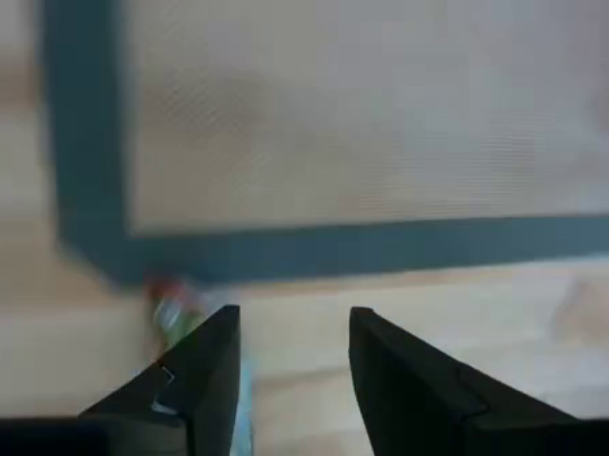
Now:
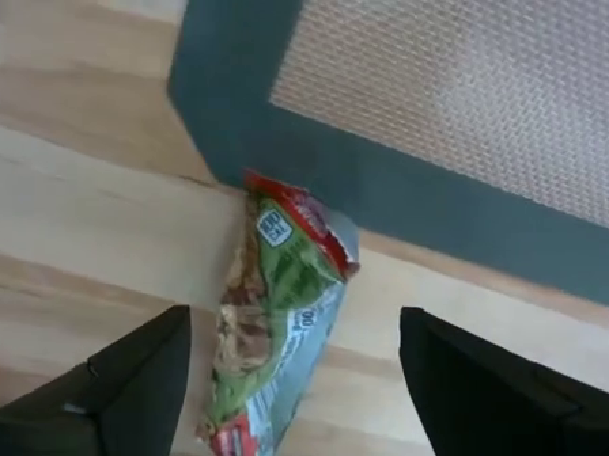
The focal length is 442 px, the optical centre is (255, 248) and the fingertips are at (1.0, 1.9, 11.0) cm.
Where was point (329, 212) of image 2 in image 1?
[206, 289]
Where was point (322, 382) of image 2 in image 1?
[273, 405]
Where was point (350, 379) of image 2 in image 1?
[300, 393]
